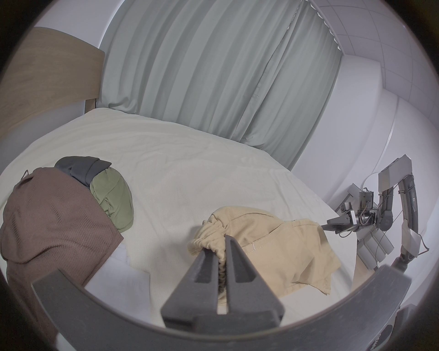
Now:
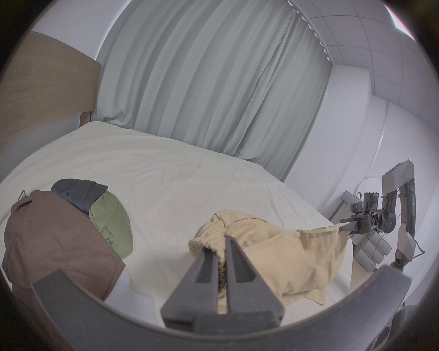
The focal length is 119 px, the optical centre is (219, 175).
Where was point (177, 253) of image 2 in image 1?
[178, 228]
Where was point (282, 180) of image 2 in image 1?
[289, 168]
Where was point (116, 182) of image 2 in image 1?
[120, 160]
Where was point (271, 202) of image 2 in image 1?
[277, 187]
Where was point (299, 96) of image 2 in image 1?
[309, 84]
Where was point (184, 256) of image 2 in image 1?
[185, 232]
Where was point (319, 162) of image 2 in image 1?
[327, 152]
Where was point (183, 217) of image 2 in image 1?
[187, 194]
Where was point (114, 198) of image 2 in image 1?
[116, 173]
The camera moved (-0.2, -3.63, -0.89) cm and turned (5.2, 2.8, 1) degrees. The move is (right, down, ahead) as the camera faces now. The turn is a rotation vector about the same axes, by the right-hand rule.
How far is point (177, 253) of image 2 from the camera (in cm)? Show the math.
Match in image 1: (178, 228)
Lens distortion: too large to triangulate
Depth by eye ~ 22.0 cm
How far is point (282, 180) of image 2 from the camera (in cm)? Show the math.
Match in image 1: (289, 168)
Lens distortion: too large to triangulate
Depth by eye ~ 203.2 cm
